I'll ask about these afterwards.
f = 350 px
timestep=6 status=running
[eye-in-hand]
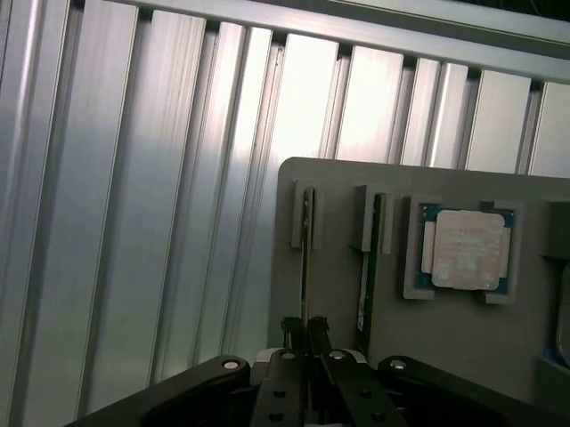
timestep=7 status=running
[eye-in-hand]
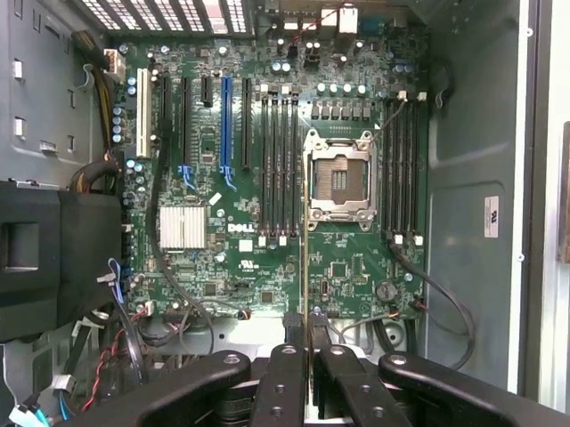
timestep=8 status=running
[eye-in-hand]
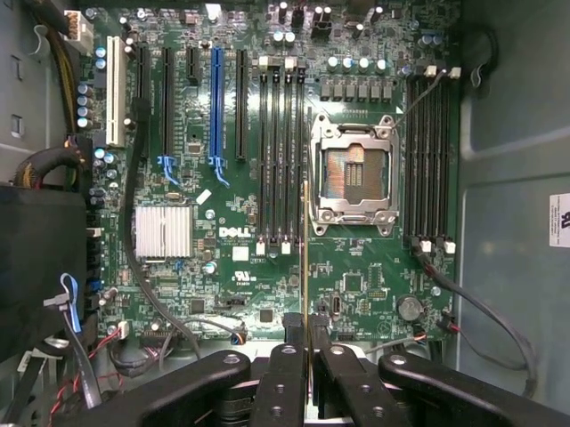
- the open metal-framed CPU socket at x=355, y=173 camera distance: 29.8 cm
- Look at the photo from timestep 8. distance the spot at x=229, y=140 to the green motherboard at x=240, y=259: 10.1 cm
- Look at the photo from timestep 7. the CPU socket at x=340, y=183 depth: 36.1 cm
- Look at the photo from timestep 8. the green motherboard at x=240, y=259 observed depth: 29.9 cm
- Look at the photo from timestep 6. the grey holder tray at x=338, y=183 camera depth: 20.3 cm
